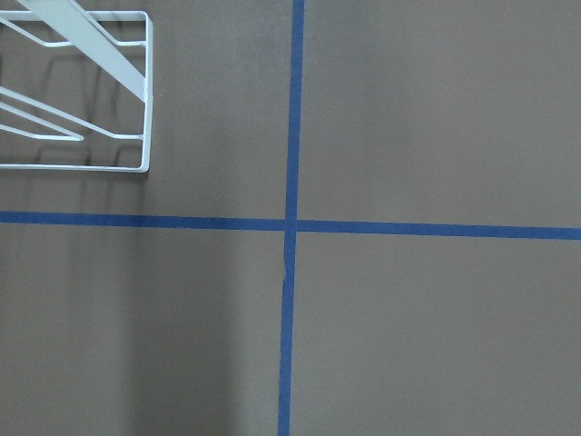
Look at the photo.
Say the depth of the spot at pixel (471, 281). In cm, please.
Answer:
35.4 cm
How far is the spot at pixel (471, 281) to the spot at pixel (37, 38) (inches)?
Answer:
16.0 in
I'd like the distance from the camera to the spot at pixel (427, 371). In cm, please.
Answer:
35.2 cm
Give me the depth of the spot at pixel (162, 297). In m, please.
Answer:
0.352 m
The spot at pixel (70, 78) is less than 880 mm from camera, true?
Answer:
yes
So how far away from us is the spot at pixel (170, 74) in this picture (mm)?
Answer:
356 mm
